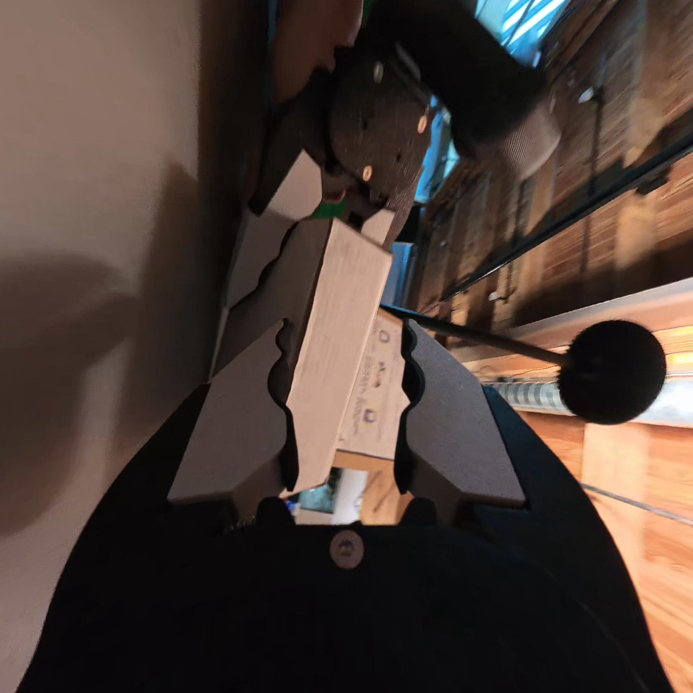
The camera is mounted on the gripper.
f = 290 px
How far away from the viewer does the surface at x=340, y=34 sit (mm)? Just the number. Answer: 156
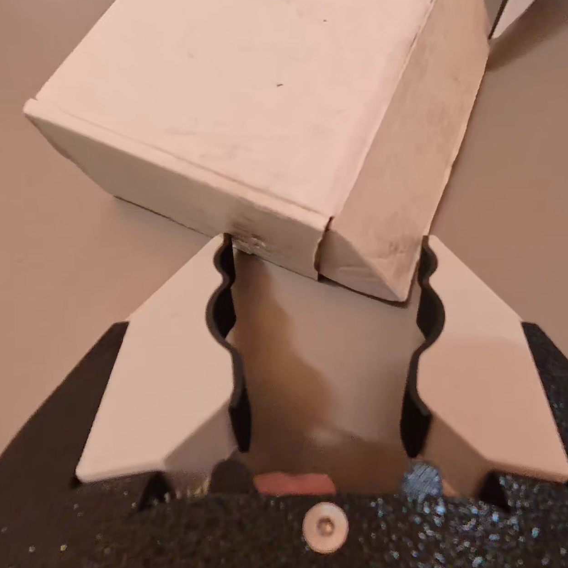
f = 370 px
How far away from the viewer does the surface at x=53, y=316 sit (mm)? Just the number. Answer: 164
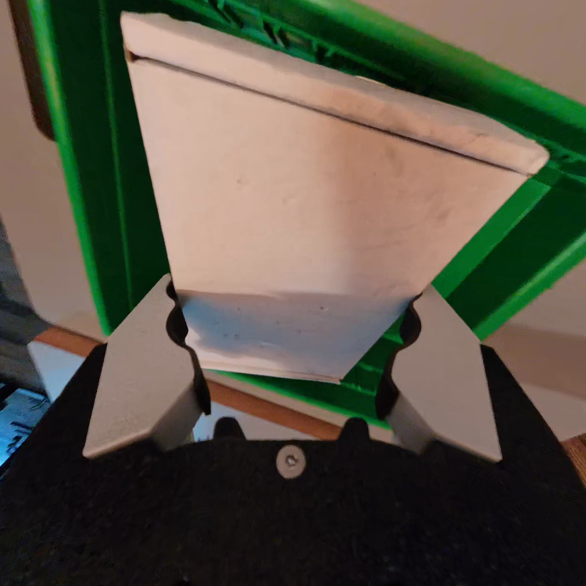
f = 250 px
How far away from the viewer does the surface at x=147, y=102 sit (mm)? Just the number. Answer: 61
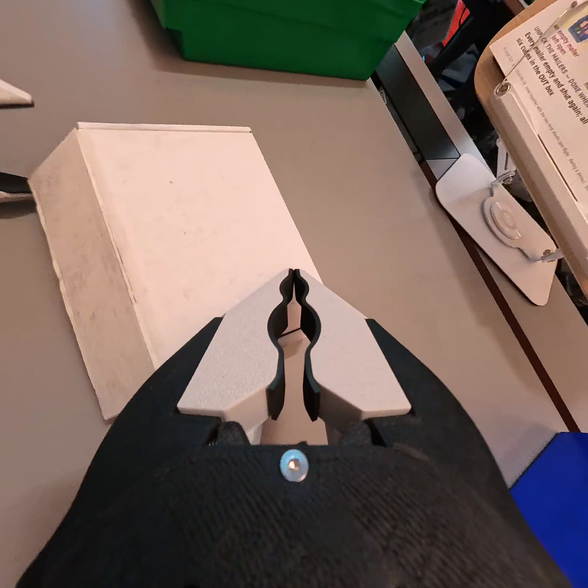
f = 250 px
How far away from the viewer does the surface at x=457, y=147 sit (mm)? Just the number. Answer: 403
